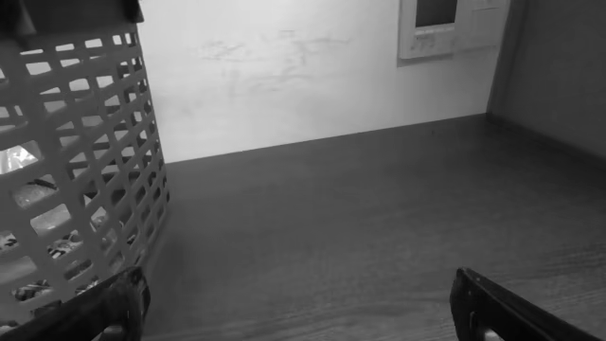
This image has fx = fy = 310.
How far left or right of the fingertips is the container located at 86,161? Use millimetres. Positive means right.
-160
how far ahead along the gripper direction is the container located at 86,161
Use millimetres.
136
